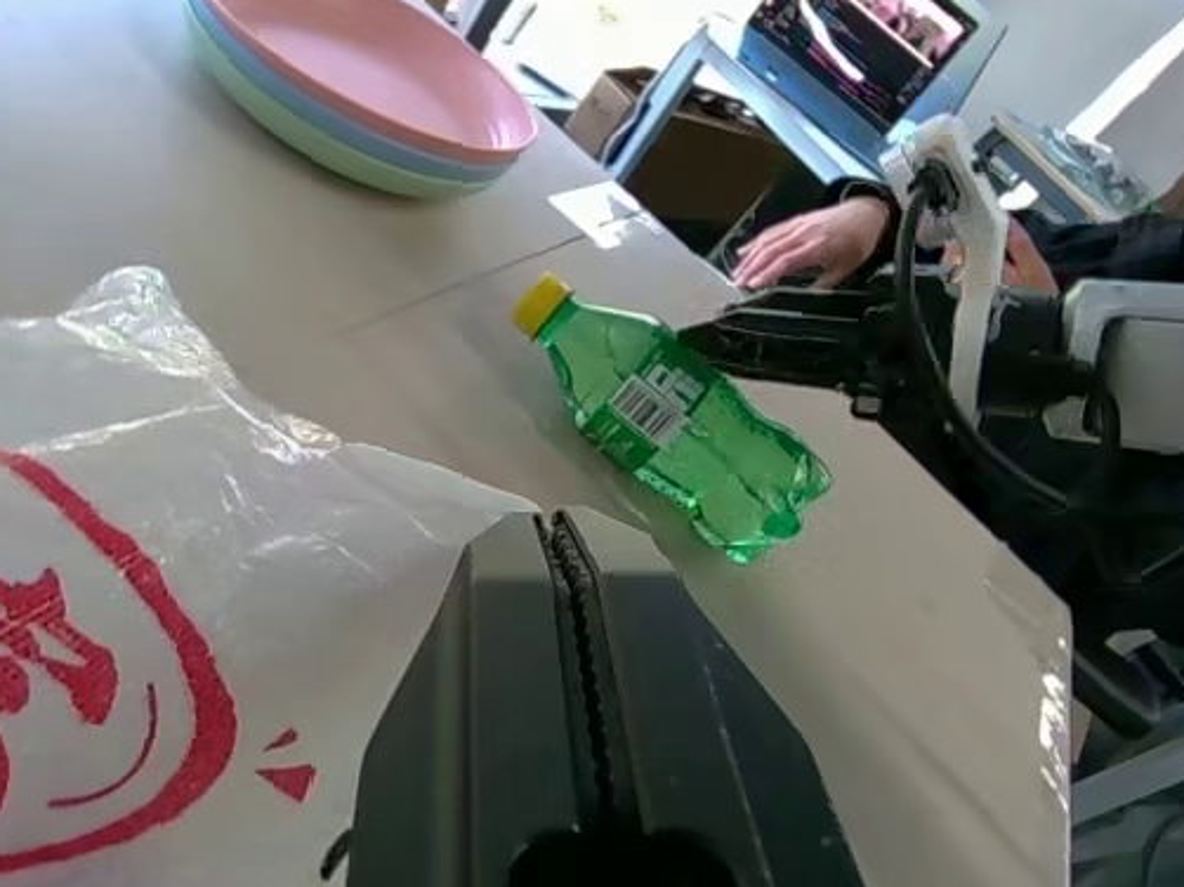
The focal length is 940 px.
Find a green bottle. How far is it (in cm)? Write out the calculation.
Position in the image: (673, 416)
Edge pixels: (526, 291), (798, 533)
Size in pixels = √((798 - 526)² + (533 - 291)²) = 364 px
Real size ≈ 16.3 cm
Distance from the camera = focal length · real size / size in pixels = 940 · 16.3 / 364 = 42.1 cm
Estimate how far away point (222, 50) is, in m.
0.431
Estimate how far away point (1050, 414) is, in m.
0.326
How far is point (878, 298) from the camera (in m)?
0.366
